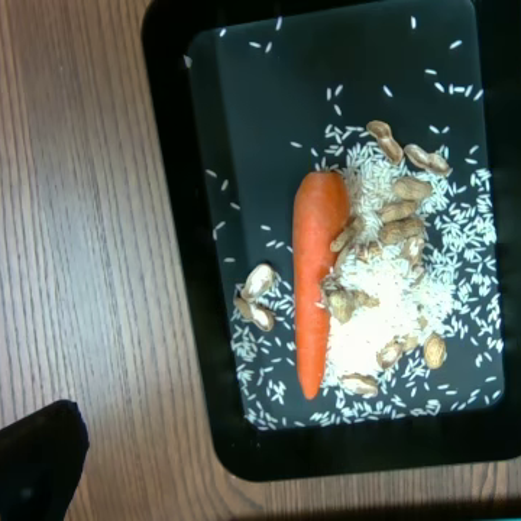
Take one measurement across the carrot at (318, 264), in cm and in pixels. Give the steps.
Physical size: about 13.7 cm
Edge pixels: (312, 398), (323, 173)
Apparent size = sqrt((323 - 312)^2 + (398 - 173)^2) = 225 px
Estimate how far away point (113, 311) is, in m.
0.30
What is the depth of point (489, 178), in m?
0.27
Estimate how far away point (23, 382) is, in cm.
31.2
